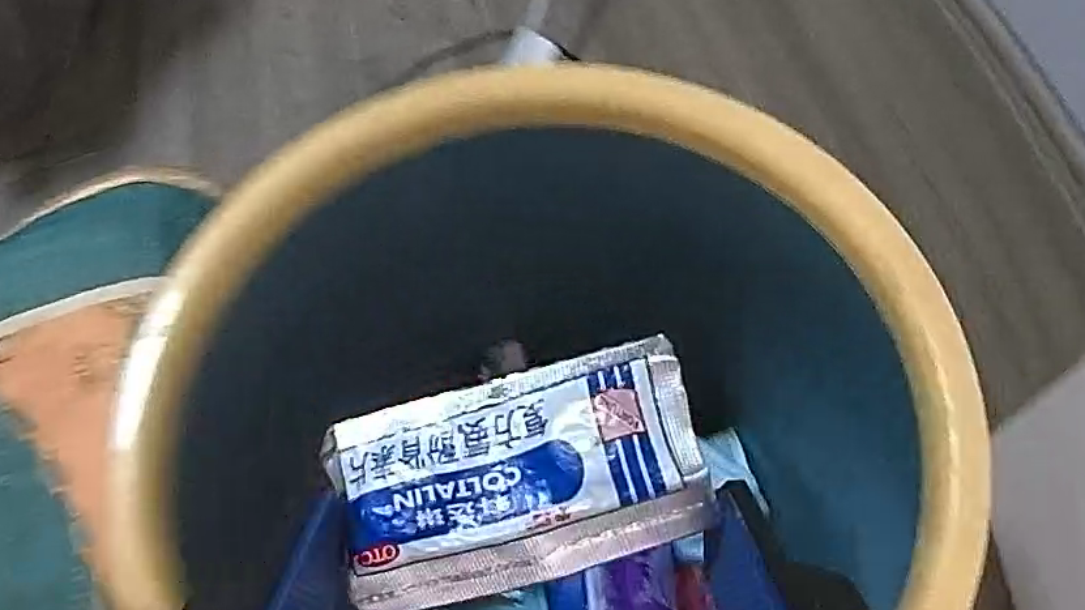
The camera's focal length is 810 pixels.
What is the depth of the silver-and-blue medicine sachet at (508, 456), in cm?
12.0
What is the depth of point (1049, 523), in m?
0.358
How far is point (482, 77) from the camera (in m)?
0.272
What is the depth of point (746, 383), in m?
0.350
